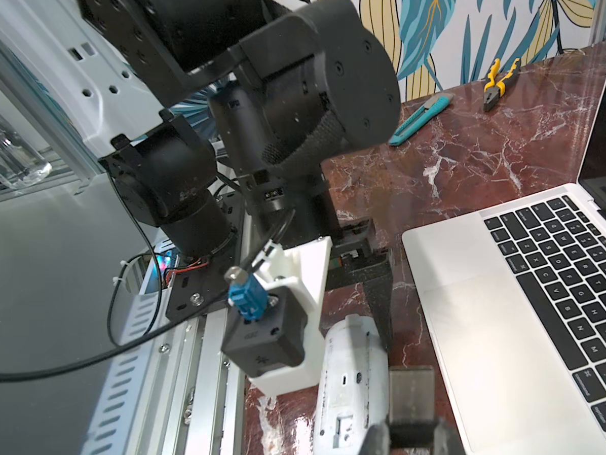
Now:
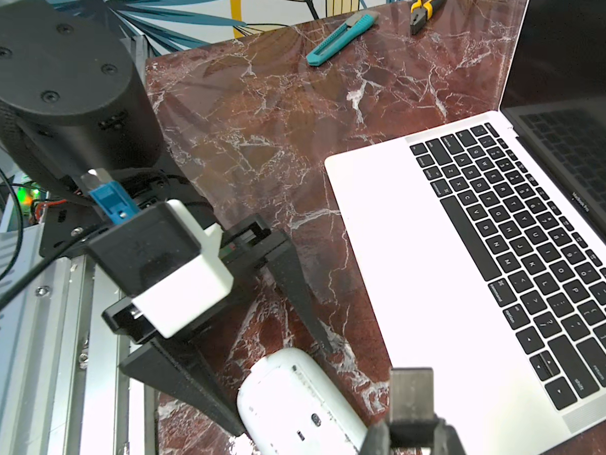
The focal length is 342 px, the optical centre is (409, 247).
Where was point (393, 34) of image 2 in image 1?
[467, 112]
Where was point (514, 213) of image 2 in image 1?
[599, 293]
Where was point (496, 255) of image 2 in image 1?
[580, 341]
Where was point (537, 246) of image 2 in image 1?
out of view
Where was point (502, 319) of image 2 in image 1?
[591, 417]
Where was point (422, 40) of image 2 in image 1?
[495, 116]
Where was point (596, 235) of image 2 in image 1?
out of view
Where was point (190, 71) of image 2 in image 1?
hidden
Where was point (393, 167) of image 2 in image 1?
[469, 242]
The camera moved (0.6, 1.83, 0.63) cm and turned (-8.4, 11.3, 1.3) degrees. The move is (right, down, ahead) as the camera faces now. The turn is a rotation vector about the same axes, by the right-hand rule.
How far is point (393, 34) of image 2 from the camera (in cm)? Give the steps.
Same point in image 1: (467, 112)
Lens distortion: small, but non-square pixels can throw off triangulation
Depth by eye ≈ 53.4 cm
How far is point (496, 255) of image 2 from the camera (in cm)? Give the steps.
Same point in image 1: (580, 341)
Lens distortion: small, but non-square pixels can throw off triangulation
Depth by eye ≈ 29.5 cm
